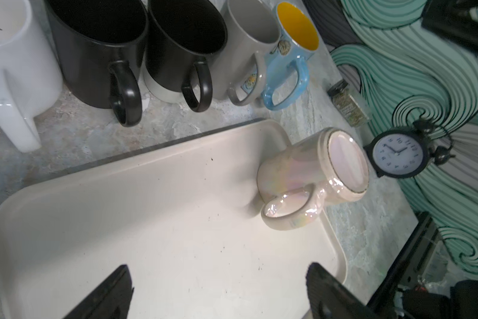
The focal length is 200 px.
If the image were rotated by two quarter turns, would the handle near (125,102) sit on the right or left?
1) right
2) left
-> 1)
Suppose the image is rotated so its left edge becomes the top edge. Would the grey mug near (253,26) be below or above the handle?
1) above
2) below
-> 2)
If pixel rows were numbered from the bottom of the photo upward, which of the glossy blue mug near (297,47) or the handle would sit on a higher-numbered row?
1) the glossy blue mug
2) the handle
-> 1)
